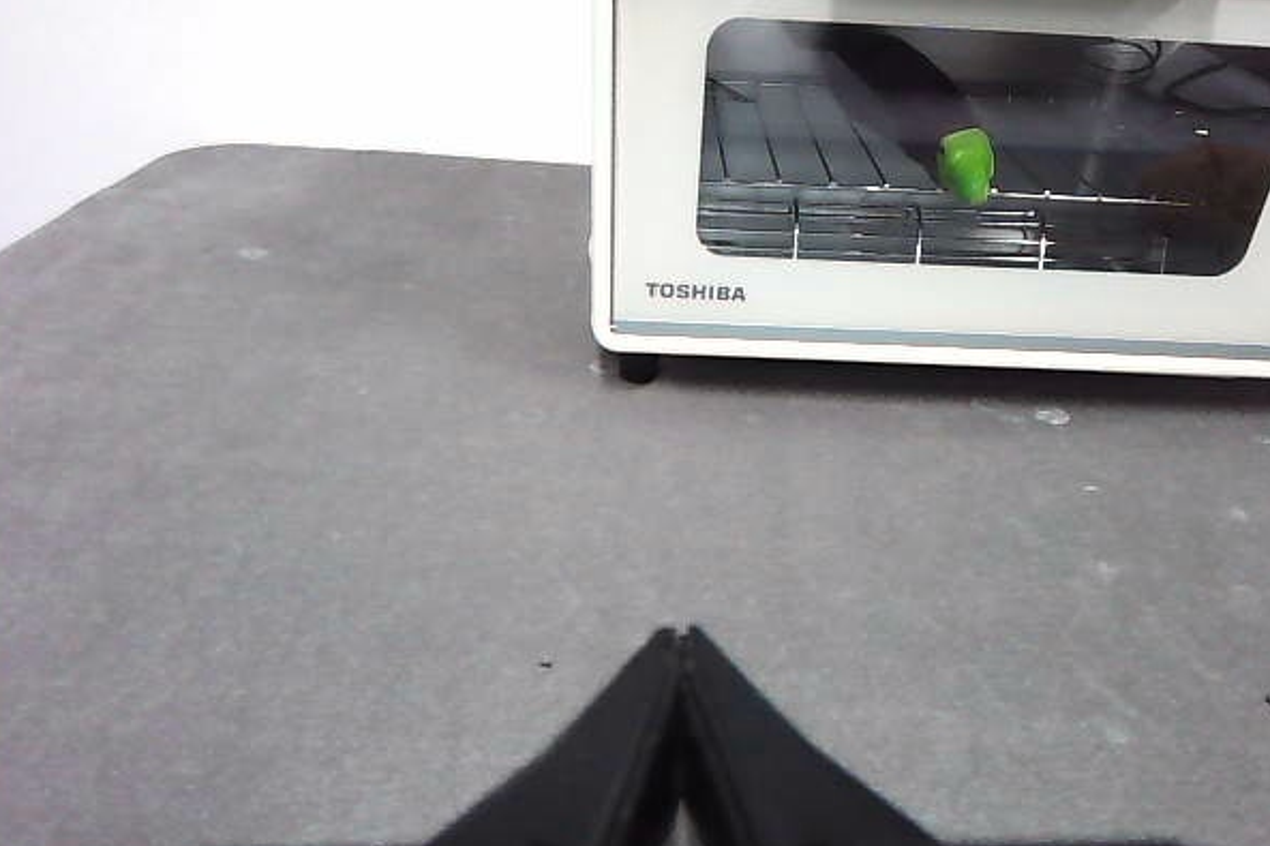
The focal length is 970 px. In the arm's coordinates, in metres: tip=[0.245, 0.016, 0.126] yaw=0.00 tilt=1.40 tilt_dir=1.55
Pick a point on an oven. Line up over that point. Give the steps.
Oven: pixel (941, 305)
Going straight down, the gripper lands: below the picture
Gap right in the picture ≈ 0.114 m
Gap up in the picture ≈ 0.295 m
Picture right, in the arm's axes = (cos(yaw), sin(yaw)) = (cos(0.00), sin(0.00)) = (1.000, 0.000)
Picture up, in the arm's axes = (-sin(yaw), cos(yaw)) = (0.000, 1.000)
Move = gap right × picture right + gap up × picture up = 0.114 × (1.000, 0.000) + 0.295 × (0.000, 1.000) = (0.114, 0.295) m
Target = tip + move = (0.245, 0.016) + (0.114, 0.295) = (0.359, 0.311) m
Distance to move = √(0.114² + 0.295²) = 0.316 m
Lined up to begin with (within 0.02 m)? 0.316 ≥ 0.02, so no
